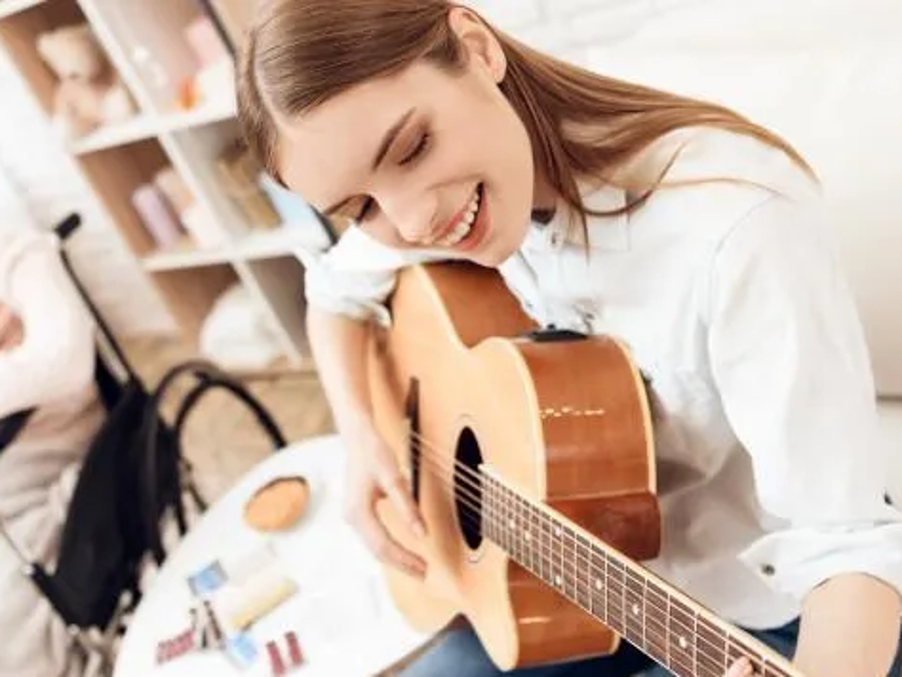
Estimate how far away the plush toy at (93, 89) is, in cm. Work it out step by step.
Edge pixels: (61, 26), (101, 127)
Real size ~ 25.1 cm
Size in pixels = sqrt((101 - 61)**2 + (127 - 26)**2) = 109 px
Focal length ~ 960 px
Distance from the camera = focal length * real size / size in pixels = 960 * 25.1 / 109 = 221.1 cm
